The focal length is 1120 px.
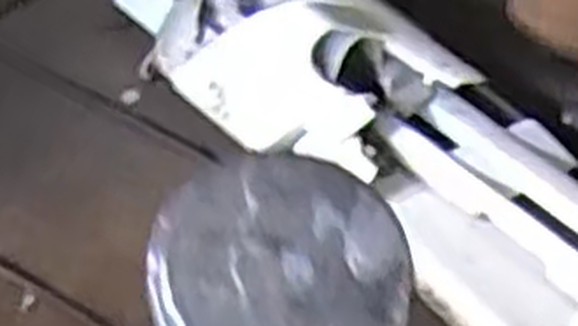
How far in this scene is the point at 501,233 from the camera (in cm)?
159.2

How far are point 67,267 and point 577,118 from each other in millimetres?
836

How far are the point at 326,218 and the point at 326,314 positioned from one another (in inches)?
1.16

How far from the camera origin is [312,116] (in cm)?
169.8

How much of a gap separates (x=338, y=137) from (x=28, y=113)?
0.515 metres

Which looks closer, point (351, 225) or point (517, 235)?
point (351, 225)

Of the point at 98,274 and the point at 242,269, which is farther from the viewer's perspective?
the point at 98,274

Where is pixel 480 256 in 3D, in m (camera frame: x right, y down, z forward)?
(0.271, 0.133, 1.580)

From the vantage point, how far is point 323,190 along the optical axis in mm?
343

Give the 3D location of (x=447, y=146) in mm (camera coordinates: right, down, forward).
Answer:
(241, -25, 1700)

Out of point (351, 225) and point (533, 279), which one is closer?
point (351, 225)

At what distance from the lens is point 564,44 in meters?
2.038

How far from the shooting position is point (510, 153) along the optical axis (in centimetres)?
169.9

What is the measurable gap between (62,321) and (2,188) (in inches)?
10.20

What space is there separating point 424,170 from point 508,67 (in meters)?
0.345

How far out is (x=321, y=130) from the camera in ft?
5.611

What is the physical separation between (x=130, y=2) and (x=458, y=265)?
0.849 m

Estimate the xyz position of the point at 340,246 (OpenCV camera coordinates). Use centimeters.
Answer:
(1.5, 2.5, 33.6)

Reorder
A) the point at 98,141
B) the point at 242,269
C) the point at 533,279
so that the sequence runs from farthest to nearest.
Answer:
the point at 98,141 → the point at 533,279 → the point at 242,269

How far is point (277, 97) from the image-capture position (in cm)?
170.6

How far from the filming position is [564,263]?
1.541 metres

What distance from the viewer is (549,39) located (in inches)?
81.53

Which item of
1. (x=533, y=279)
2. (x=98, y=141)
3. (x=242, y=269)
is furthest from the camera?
(x=98, y=141)
